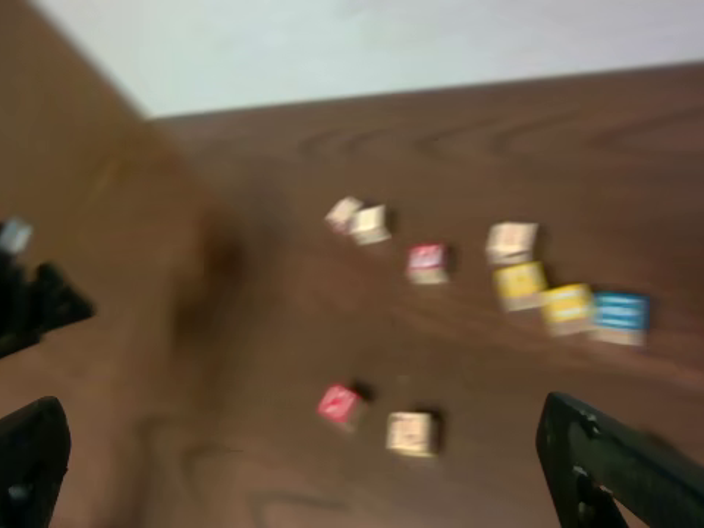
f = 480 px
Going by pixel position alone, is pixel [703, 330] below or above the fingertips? above
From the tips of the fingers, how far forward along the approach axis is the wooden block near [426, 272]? ~14.4 in
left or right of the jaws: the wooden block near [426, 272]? right
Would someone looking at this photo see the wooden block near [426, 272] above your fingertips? yes
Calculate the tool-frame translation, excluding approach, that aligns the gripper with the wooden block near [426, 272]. 5.2 in to the right; 5.5 in down
